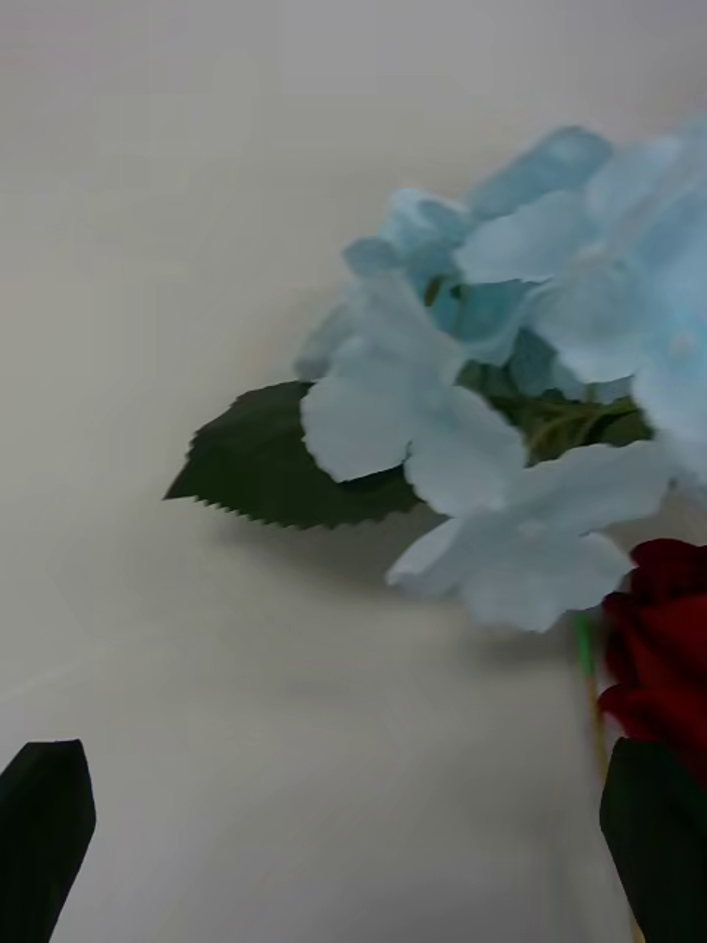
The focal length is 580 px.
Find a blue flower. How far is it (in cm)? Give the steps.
Pixel: (544, 548)
Edge pixels: (464, 604), (661, 455)
Size in the image = √((661 - 464)² + (604 - 455)²) = 247 px
Physical size ≈ 5.7 cm
Depth = focal length × physical size / size in the image = 580 × 5.7 / 247 = 13.4 cm
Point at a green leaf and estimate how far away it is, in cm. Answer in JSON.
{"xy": [258, 457], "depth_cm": 15.6}
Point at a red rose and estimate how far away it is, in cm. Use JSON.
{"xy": [656, 646], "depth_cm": 15.8}
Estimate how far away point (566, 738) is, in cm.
19.7
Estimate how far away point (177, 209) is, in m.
0.220
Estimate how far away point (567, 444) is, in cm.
13.9
